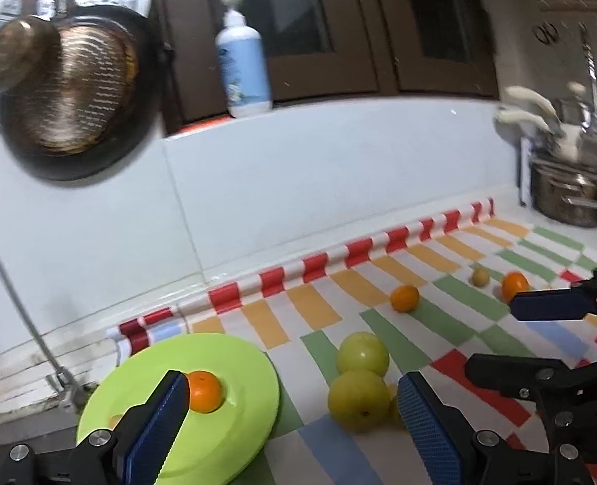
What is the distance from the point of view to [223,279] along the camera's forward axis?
42.4 centimetres

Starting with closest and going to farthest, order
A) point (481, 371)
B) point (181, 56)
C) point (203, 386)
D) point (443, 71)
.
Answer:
point (481, 371) → point (203, 386) → point (181, 56) → point (443, 71)

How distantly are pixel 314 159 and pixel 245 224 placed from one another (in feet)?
0.433

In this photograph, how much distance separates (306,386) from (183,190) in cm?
27.4

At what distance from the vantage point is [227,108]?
1.404 feet

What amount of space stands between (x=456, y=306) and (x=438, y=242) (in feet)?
0.617

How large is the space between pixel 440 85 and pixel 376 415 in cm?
62.4

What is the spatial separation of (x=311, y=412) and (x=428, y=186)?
43.4cm

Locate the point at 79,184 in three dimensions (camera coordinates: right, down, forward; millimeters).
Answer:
(-269, -84, 319)

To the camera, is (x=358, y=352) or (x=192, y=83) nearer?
(x=358, y=352)

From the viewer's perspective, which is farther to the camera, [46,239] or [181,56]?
[181,56]

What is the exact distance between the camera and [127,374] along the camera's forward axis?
29.8 centimetres

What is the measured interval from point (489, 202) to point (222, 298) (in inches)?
21.60

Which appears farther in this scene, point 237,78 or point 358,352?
point 237,78

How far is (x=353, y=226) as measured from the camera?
484 mm

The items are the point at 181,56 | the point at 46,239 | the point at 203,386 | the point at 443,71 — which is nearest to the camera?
the point at 203,386

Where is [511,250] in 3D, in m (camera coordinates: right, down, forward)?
(0.355, -0.001, 0.438)

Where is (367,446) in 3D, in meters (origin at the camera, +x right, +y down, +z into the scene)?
(0.055, 0.154, 0.199)

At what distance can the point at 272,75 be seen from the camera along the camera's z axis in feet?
1.438

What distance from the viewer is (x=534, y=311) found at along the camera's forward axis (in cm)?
15.0

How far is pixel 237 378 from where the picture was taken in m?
0.284

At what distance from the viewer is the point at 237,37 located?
0.345 meters

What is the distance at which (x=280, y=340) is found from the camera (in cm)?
34.4
